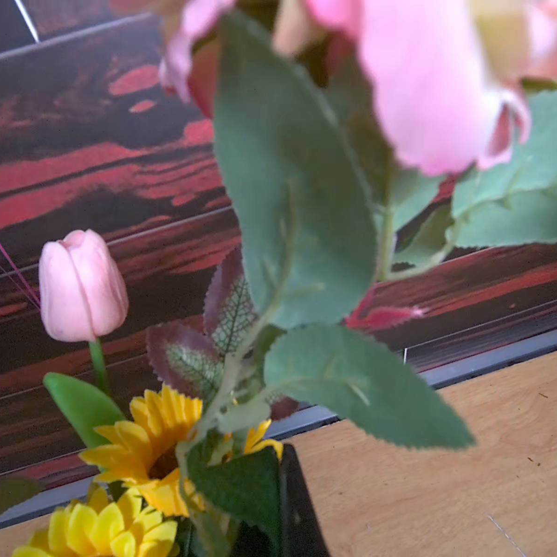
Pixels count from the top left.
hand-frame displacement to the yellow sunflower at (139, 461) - left by 5.5 cm / down by 3.2 cm / forward by 2.1 cm
